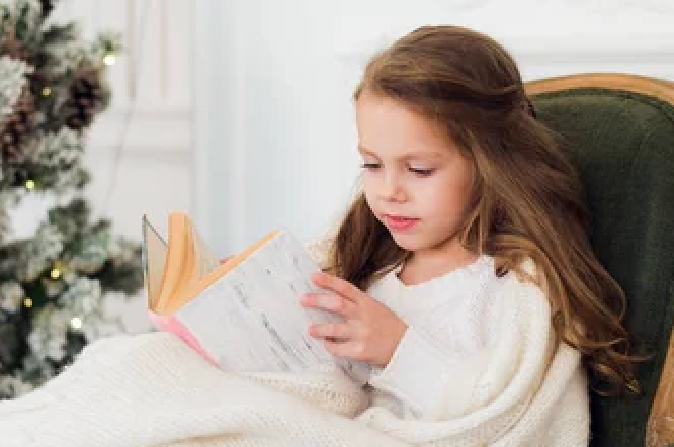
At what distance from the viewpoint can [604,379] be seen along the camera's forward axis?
153 centimetres

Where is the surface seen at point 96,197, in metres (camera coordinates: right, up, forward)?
(-0.61, 0.07, 3.17)

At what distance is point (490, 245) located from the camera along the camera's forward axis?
1.62 metres

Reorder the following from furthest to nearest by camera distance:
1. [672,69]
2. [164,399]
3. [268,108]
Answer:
1. [268,108]
2. [672,69]
3. [164,399]

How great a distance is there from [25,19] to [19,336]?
1.92 ft

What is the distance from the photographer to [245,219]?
2.86 m

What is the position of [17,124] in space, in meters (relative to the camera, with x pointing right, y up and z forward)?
(-0.55, 0.17, 2.16)

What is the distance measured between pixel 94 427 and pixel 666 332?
0.68 m

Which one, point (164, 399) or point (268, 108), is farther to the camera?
point (268, 108)

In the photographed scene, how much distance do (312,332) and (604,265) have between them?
0.39 metres

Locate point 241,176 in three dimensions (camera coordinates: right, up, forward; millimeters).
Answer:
(-216, 106, 2848)

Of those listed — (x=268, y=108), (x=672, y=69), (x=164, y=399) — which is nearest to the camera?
(x=164, y=399)

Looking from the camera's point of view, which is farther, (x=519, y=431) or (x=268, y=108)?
(x=268, y=108)

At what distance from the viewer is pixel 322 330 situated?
154 cm

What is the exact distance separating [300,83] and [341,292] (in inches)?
46.9

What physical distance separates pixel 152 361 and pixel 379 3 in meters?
1.21

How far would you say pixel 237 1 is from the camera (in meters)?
2.81

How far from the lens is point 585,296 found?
4.96 feet

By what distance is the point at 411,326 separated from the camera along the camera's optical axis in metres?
1.61

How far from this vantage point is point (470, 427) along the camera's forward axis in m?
1.41

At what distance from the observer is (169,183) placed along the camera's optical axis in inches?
123

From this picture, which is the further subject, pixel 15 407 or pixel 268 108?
pixel 268 108

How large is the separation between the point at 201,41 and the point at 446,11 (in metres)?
0.76
